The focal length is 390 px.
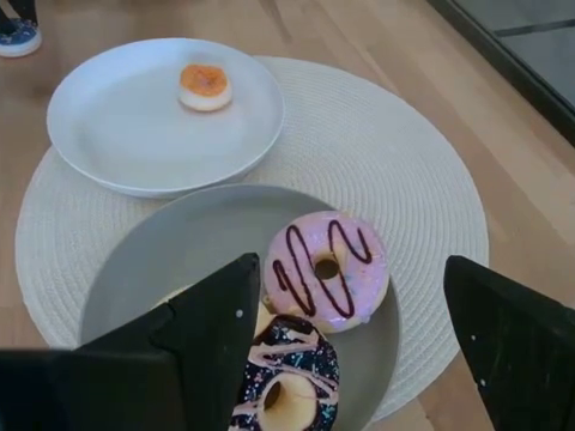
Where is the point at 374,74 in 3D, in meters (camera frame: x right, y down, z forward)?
(0.098, -0.158, 0.428)

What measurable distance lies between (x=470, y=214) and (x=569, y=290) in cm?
9.4

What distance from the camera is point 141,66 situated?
0.40 metres

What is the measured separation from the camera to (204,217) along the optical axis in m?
0.29

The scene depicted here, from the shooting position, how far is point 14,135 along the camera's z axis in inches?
13.75

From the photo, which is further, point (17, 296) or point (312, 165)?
point (312, 165)

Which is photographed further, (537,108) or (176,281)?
(537,108)

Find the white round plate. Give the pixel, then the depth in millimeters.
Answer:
(116, 132), 347 millimeters

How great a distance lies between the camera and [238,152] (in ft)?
1.11

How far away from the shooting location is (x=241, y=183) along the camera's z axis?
30.3cm

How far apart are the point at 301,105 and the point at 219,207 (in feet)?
0.50

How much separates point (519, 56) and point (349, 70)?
0.21 meters

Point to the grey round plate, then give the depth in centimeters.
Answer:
[164,259], 27.2 centimeters

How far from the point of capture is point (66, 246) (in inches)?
11.30

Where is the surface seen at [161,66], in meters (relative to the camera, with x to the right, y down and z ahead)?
(-0.125, -0.149, 0.398)

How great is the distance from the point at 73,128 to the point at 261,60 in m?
0.20

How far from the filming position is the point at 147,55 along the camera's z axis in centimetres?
39.9

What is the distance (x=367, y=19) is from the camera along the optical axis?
1.638 ft

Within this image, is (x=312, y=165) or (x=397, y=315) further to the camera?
(x=312, y=165)
